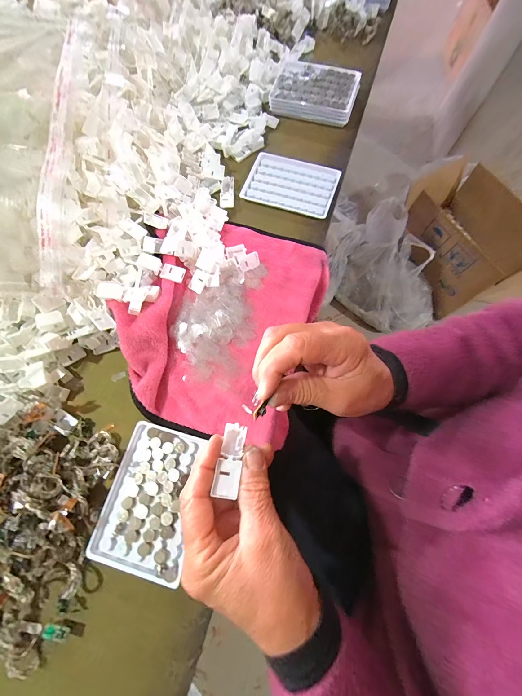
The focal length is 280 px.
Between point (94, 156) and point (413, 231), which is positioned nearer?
point (94, 156)

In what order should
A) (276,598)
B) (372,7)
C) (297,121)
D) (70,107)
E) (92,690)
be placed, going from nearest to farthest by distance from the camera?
(276,598), (92,690), (70,107), (297,121), (372,7)

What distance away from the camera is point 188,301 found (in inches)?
14.03

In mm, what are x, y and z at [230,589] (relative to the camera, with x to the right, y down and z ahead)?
(-19, 149, 173)

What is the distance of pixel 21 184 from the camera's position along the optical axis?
0.31 m

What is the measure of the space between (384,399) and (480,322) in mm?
156

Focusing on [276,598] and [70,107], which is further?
[70,107]

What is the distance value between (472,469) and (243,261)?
0.32 meters

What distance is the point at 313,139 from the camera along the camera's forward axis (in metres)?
0.46

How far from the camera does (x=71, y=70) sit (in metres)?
0.31

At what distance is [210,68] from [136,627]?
0.73 m

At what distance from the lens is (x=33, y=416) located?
297mm

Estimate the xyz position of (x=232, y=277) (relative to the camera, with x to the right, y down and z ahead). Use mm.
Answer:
(-37, -90, 361)

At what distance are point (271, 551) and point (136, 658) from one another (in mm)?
212

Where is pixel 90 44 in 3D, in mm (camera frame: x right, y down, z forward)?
(-216, -384, 355)

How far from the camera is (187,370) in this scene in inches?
13.08

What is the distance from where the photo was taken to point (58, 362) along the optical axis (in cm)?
33.2

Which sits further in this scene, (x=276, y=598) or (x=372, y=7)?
(x=372, y=7)

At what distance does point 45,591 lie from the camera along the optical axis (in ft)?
0.89

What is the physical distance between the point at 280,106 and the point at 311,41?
0.18m

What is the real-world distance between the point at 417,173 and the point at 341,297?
724mm

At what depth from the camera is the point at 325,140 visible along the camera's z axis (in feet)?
1.52

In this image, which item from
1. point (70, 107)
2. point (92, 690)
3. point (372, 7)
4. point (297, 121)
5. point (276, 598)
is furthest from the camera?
point (372, 7)
